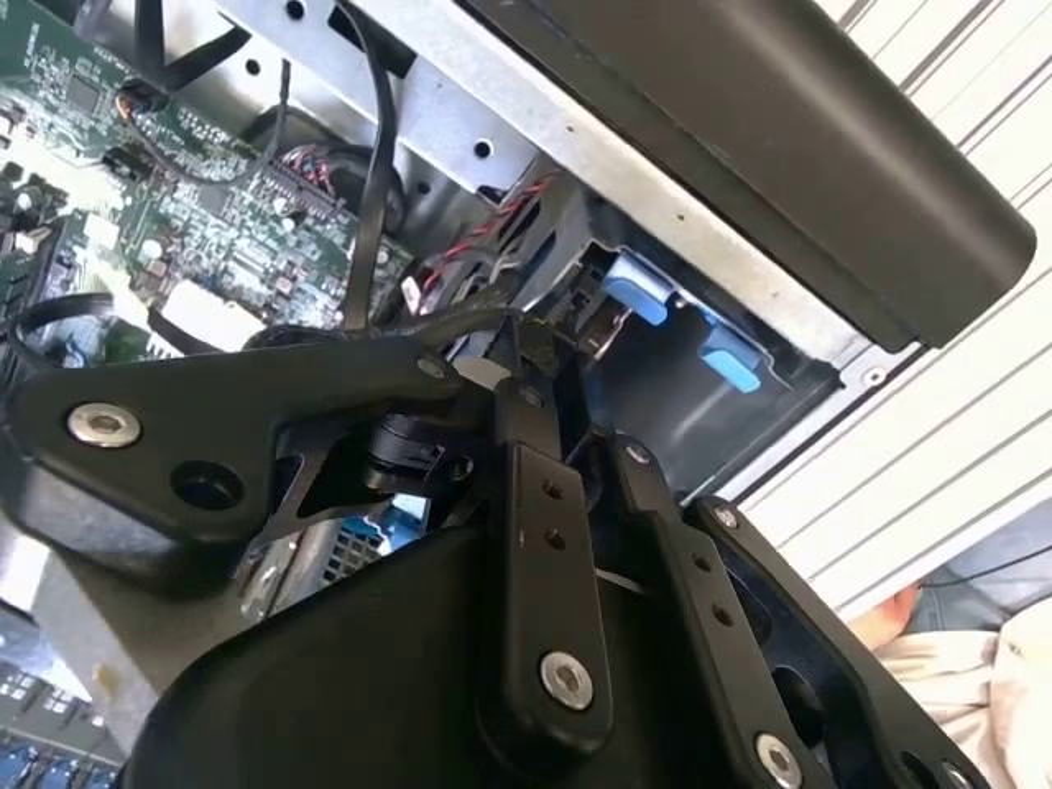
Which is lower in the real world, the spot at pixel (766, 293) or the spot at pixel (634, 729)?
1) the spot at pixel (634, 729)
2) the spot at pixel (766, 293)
2
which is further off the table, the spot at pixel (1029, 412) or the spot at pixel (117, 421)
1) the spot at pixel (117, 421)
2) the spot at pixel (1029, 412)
1
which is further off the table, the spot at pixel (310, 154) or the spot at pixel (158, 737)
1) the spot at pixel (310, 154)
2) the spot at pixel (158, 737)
2
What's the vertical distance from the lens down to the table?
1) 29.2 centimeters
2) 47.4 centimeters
1
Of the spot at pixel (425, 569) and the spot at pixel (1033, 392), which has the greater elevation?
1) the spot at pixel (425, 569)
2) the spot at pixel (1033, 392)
1
